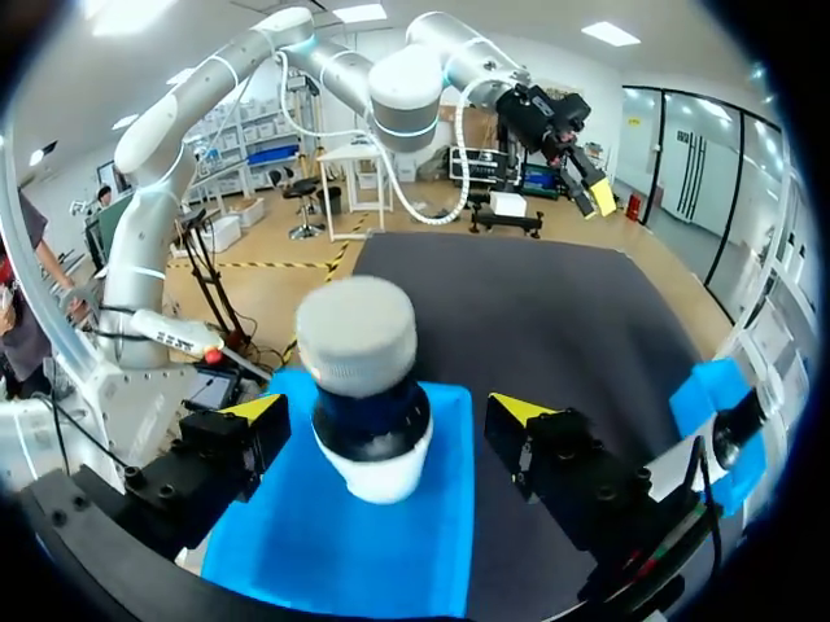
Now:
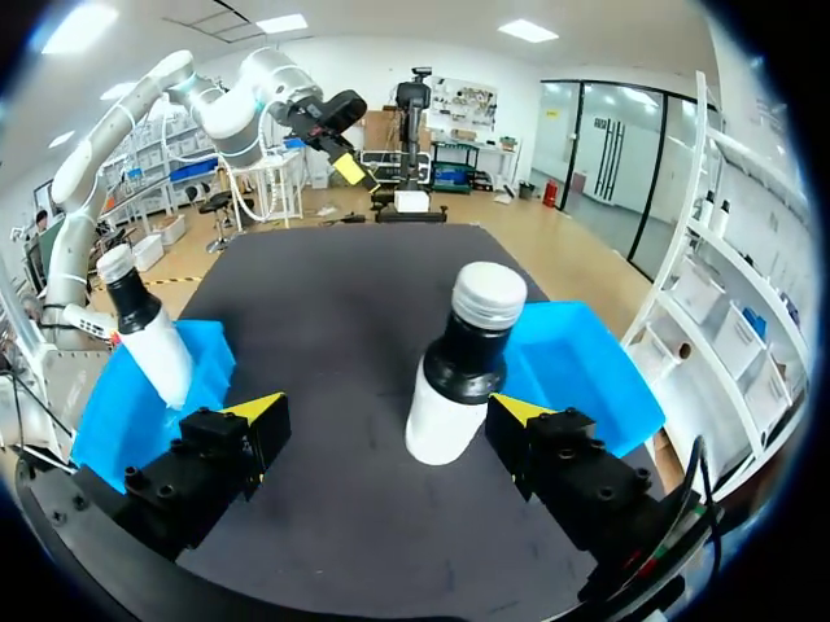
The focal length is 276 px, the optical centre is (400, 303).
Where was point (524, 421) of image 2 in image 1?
on the gripper
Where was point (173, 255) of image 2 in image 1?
[251, 238]
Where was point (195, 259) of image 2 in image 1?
[276, 244]
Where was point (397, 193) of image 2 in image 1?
[493, 194]
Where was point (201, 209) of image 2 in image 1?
[286, 194]
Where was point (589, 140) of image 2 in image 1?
[672, 153]
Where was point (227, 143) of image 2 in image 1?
[403, 118]
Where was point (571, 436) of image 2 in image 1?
on the gripper
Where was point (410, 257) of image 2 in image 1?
[586, 288]
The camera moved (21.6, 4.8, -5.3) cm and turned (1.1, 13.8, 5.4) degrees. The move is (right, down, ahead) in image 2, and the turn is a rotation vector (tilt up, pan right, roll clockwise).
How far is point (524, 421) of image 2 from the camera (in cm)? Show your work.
In image 1: it moves with the camera, so can't triangulate
Depth ≈ 7.7 cm
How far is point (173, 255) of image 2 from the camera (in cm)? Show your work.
In image 1: (251, 238)
Lens distortion: too large to triangulate
Depth ≈ 195.7 cm
